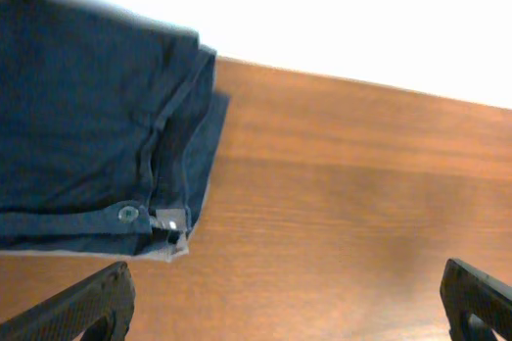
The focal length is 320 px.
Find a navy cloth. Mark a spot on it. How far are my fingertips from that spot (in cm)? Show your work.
Where the fingertips would meet: pixel (287, 277), depth ~ 9.5 cm
Navy cloth: pixel (100, 111), depth ~ 33.6 cm
Forward = object depth - fingertip depth = 33.6 - 9.5 = 24.1 cm
Right of the fingertips ~ -20.1 cm
Down from the fingertips ~ -9.1 cm
Straight-line distance = sqrt(forward**2 + right**2 + down**2) = sqrt(24.1**2 + (-20.1)**2 + (-9.1)**2) = 32.7 cm
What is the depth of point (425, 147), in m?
0.532
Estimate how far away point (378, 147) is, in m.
0.503
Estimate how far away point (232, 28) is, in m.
0.402
